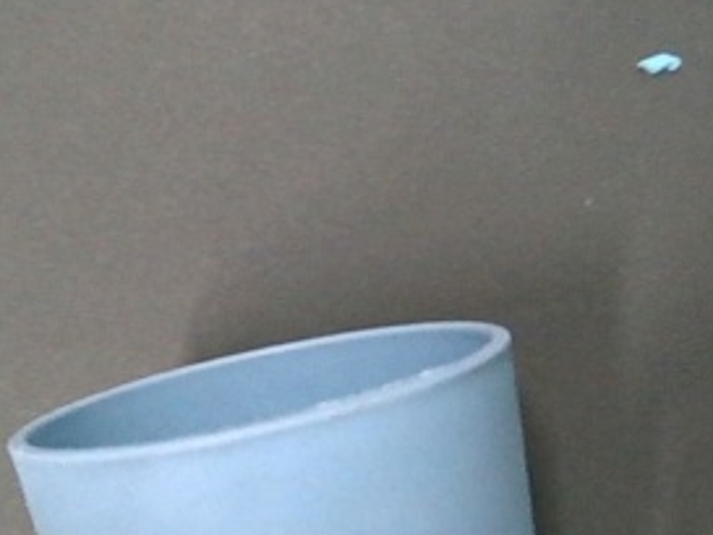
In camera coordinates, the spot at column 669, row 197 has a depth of 193 millimeters.
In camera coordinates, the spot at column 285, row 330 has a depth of 197 millimeters.
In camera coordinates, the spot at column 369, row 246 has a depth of 197 millimeters.
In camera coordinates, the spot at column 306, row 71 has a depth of 199 millimeters.
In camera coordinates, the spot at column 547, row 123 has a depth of 195 millimeters.
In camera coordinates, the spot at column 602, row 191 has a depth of 194 millimeters.
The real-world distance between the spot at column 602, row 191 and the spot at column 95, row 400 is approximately 102 millimeters.
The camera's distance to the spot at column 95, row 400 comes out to 180 millimeters.
